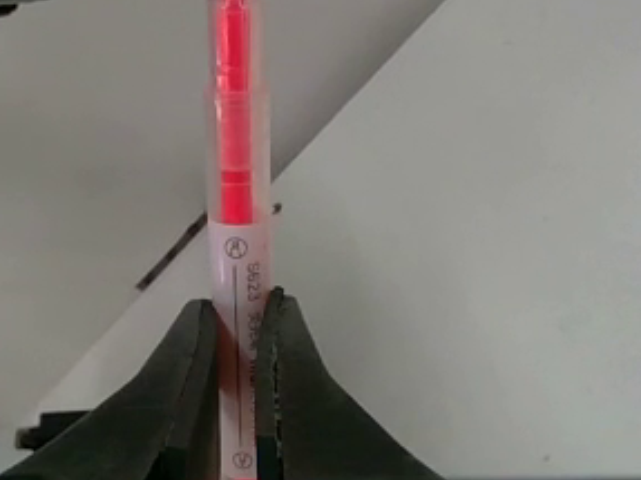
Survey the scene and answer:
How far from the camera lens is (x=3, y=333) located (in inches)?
27.96

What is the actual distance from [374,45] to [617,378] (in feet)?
1.142

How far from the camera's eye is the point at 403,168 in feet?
1.865

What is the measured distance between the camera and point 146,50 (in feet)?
1.994

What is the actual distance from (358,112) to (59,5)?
0.722 feet

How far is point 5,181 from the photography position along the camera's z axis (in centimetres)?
63.3

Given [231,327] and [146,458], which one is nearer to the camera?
[146,458]

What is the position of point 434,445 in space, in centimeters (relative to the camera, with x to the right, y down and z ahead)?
(5.6, 10.1, 44.4)

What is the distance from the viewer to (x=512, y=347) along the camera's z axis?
0.438 metres

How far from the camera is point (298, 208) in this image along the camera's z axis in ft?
2.079

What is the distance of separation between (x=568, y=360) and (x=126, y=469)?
359 mm

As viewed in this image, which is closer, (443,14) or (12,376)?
(443,14)

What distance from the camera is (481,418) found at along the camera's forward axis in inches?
16.96

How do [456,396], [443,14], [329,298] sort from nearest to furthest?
1. [456,396]
2. [329,298]
3. [443,14]

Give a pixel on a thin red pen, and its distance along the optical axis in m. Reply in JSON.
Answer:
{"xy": [231, 141], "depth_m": 0.128}

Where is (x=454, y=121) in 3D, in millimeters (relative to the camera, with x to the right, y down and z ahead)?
(83, -74, 553)

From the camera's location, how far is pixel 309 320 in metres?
0.563

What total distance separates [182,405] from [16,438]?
0.337 meters
